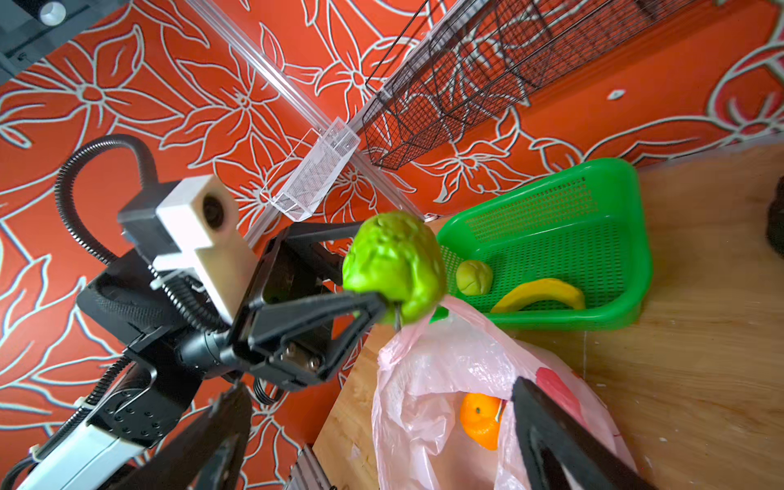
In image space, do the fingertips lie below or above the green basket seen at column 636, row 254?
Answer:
In the image, the fingertips are below the green basket seen at column 636, row 254.
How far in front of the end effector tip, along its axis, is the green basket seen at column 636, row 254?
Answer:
Along the gripper's pointing direction, the green basket seen at column 636, row 254 lies ahead of the fingertips by 20.9 cm.
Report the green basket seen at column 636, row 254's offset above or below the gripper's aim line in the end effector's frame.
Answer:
For the arm to point straight at the green basket seen at column 636, row 254, its up/down shift in gripper coordinates is 7.1 cm down.
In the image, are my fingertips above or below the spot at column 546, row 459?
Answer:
In the image, the fingertips are above the spot at column 546, row 459.
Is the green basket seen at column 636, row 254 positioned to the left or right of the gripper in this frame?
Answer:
Relative to the end effector, the green basket seen at column 636, row 254 falls on the right.
